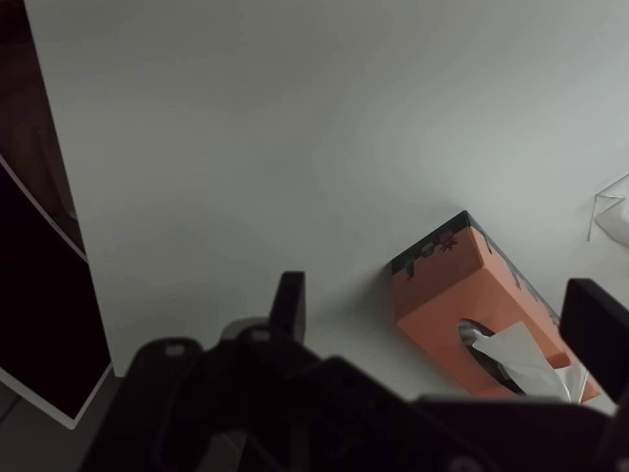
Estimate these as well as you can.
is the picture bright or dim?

pretty dim

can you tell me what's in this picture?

an orange tissue box with a white tissue poking out sits on a pale surface, with dark gripper parts along the bottom and some crinkled clear or white material at the right edge.

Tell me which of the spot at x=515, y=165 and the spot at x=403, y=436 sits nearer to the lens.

The nearer one is the spot at x=403, y=436.

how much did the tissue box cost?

i can't tell the price from a photo.

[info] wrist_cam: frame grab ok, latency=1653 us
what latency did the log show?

1653 us

